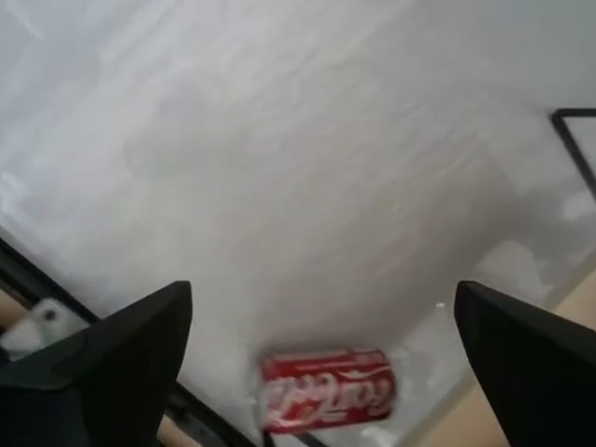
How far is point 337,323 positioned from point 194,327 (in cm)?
13.6

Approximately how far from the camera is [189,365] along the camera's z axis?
359 mm

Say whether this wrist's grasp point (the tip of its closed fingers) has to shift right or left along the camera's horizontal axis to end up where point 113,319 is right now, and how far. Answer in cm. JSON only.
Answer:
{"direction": "left", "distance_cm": 4.3}

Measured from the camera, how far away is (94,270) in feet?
1.029

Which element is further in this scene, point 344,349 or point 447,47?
point 344,349

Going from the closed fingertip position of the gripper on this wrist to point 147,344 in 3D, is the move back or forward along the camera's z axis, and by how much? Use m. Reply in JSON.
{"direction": "back", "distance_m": 0.030}

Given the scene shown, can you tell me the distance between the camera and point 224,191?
326 millimetres

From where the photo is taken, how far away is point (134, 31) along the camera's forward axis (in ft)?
0.912

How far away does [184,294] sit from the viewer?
0.099 m

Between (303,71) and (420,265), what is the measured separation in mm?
215

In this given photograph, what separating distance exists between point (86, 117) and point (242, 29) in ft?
0.432

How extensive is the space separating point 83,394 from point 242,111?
10.97 inches

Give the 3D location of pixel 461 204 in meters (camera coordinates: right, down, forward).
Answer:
(0.158, -0.019, 0.395)

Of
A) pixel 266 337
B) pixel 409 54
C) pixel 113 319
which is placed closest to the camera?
pixel 113 319

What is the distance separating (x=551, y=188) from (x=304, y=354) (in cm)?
30.4

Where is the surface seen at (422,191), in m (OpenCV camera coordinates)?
(0.116, -0.029, 0.379)

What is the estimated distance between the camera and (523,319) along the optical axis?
0.081 metres

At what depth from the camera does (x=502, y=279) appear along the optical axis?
0.435 m

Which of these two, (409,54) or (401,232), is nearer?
(409,54)

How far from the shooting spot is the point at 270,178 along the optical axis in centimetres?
33.4

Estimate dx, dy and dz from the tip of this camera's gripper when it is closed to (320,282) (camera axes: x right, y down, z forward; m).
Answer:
(0.015, 0.035, 0.265)

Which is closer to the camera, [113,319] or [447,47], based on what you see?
[113,319]

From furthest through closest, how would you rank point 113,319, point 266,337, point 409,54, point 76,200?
point 266,337
point 409,54
point 76,200
point 113,319

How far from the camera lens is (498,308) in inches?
3.47

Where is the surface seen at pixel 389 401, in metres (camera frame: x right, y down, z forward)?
(0.084, 0.165, 0.372)

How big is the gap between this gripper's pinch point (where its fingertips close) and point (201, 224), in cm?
23.5
